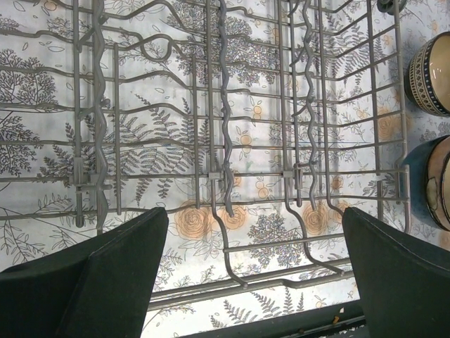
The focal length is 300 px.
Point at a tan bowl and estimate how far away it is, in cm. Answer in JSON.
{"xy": [442, 73], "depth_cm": 43.7}
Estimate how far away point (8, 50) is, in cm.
23.7
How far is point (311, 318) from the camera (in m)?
0.36
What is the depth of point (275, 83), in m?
0.34
